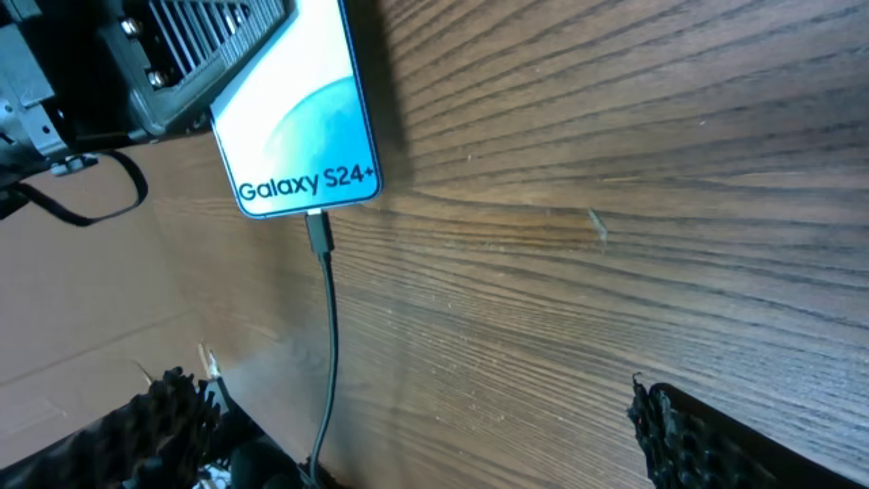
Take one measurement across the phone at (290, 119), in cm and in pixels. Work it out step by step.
Real size: about 7.7 cm
Edges: (272, 38), (310, 208)
Size in pixels = sqrt((310 - 272)^2 + (208 - 38)^2) = 174 px
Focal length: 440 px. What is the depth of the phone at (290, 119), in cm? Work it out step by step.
Depth = focal length * real size / size in pixels = 440 * 7.7 / 174 = 19.5 cm
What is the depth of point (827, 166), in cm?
11.2
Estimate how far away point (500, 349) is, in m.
0.229
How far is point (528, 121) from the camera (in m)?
0.170
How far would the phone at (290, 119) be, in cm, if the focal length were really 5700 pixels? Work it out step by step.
Depth = focal length * real size / size in pixels = 5700 * 7.7 / 174 = 252.2 cm
